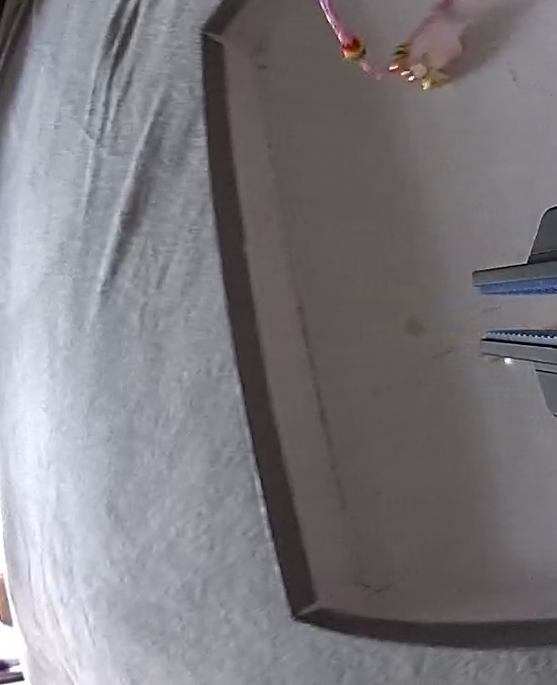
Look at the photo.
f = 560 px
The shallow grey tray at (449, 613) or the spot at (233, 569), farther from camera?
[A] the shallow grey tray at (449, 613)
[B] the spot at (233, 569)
B

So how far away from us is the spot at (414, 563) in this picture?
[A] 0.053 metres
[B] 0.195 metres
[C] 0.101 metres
B

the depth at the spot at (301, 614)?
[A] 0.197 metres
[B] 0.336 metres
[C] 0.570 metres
A

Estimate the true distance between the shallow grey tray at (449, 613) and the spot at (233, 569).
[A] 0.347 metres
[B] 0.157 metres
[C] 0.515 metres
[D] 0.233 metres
B

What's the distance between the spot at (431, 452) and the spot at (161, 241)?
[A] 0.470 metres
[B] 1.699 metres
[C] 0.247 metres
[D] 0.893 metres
C

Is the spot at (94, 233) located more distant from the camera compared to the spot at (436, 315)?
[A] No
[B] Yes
B

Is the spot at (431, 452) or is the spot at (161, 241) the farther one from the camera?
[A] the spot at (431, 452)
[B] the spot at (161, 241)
B

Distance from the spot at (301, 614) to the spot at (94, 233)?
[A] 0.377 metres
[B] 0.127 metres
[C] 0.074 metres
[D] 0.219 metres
A

